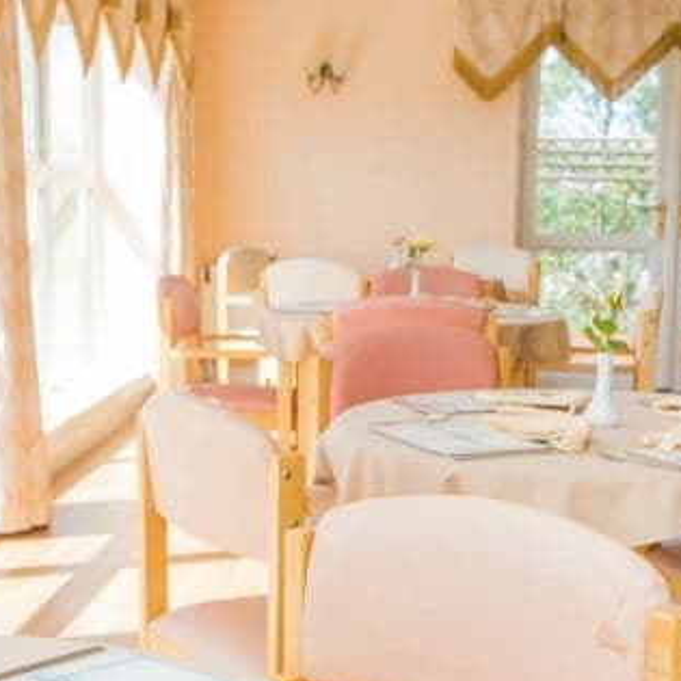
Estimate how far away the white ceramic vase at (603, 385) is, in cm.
318.4
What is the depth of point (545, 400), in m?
3.445
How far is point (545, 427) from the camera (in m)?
3.084
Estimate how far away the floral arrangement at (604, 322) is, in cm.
313.1
